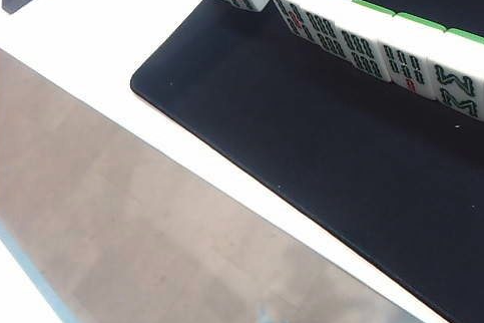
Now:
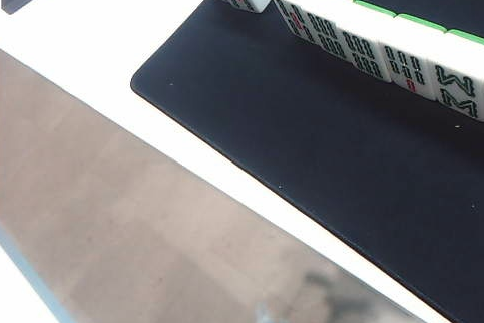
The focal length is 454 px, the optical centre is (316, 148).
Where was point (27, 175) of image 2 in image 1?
[29, 174]
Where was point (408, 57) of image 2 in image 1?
[407, 56]
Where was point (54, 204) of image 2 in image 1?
[56, 203]
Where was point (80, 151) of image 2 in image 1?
[82, 151]
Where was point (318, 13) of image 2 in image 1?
[317, 12]
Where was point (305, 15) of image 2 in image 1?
[304, 14]
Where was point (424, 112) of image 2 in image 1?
[424, 112]
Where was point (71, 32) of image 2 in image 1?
[71, 32]
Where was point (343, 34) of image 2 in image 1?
[342, 33]
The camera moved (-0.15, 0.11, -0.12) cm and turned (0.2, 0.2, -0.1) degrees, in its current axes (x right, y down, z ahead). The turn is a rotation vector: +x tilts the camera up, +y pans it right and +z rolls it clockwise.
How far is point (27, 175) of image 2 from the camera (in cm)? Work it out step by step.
Match in image 1: (29, 174)
Lens distortion: small
Without the rotation = (29, 174) rotated by (-0.2, -0.2, 0.1) degrees = (27, 175)
Disparity in x = 27 − 27 = 0 px, too small to triangulate
Estimated depth ≈ 145.3 cm
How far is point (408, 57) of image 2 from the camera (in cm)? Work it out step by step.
Match in image 1: (407, 56)
Lens distortion: small
Without the rotation = (407, 56) rotated by (-0.2, -0.2, 0.1) degrees = (405, 58)
Disparity in x = 405 − 408 = -3 px, too small to triangulate
Estimated depth ≈ 25.0 cm
